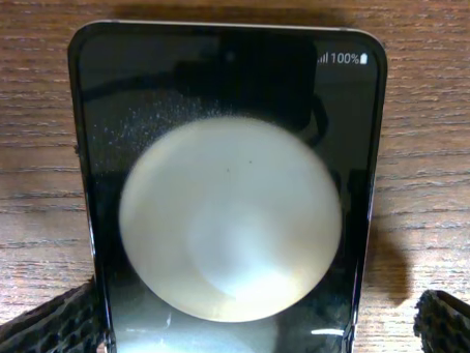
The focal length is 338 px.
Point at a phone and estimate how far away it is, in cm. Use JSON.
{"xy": [229, 208], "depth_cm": 8.3}
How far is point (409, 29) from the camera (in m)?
0.083
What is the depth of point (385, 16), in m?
0.082
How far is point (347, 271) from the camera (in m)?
0.092
